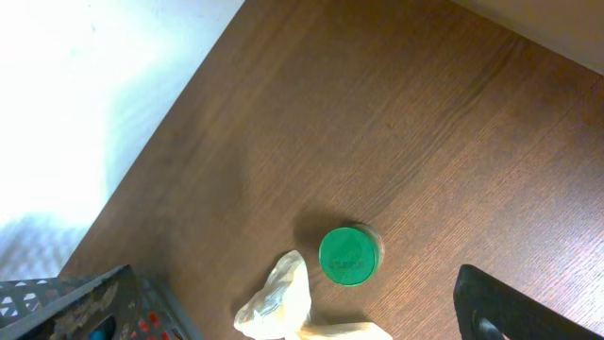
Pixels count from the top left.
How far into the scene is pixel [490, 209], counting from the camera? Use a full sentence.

Seen from the camera, pixel [490, 209] lies at a depth of 14.5 inches.

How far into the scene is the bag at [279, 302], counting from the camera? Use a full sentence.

Seen from the camera, the bag at [279, 302] lies at a depth of 15.4 inches.

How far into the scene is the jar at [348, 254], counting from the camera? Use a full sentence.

Seen from the camera, the jar at [348, 254] lies at a depth of 13.5 inches.

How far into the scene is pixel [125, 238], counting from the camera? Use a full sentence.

Seen from the camera, pixel [125, 238] lies at a depth of 23.4 inches.

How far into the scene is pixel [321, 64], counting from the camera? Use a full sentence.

Seen from the camera, pixel [321, 64] lies at a depth of 18.9 inches.

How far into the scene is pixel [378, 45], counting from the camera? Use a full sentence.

Seen from the camera, pixel [378, 45] lies at a depth of 17.6 inches.

